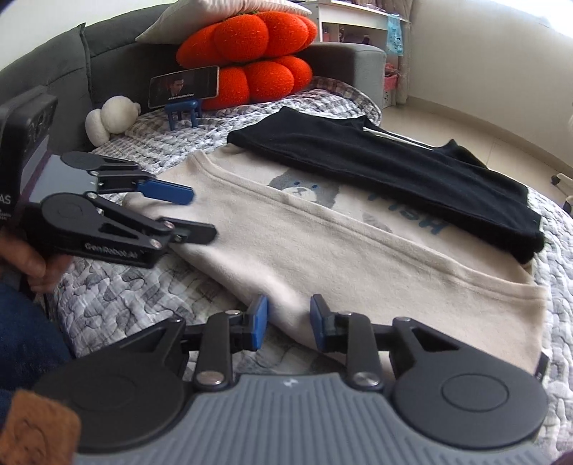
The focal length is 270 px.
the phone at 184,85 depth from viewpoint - 470 mm
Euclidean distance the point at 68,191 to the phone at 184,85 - 445 mm
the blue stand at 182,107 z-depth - 472 mm
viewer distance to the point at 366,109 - 617 mm
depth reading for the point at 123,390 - 45 mm
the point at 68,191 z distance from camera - 138 mm
